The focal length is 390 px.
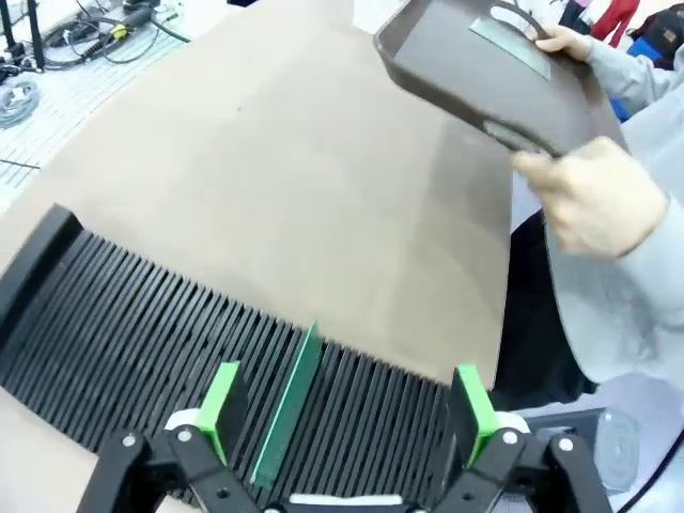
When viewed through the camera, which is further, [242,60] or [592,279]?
[242,60]

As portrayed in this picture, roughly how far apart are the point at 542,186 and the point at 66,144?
539mm

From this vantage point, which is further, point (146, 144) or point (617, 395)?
point (617, 395)

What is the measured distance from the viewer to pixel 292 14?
682mm

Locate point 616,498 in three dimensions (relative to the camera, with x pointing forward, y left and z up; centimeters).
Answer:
(114.2, -121.1, -102.4)

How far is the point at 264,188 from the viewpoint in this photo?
430 millimetres

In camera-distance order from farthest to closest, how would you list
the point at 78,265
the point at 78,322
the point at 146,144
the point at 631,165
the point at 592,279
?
the point at 146,144 → the point at 592,279 → the point at 78,265 → the point at 78,322 → the point at 631,165

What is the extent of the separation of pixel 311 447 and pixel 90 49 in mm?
967

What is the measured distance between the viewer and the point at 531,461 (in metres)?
0.09

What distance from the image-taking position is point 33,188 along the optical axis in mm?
353

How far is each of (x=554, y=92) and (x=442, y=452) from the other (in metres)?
0.42

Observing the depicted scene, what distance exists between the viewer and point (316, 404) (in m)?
0.31

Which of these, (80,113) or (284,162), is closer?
(284,162)

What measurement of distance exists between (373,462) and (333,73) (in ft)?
1.87

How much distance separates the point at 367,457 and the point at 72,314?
0.958 feet

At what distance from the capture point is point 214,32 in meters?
0.59

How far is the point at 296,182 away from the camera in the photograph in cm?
44.5

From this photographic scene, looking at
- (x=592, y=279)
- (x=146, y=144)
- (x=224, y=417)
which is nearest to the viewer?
(x=224, y=417)

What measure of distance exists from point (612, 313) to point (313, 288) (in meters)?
0.35

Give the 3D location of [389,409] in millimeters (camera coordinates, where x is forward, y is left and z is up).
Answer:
(321, -42, -127)

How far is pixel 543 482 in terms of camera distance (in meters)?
0.08

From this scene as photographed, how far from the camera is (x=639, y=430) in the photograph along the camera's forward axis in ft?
3.02

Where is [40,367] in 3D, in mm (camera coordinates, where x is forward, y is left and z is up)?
(254, 266, -89)
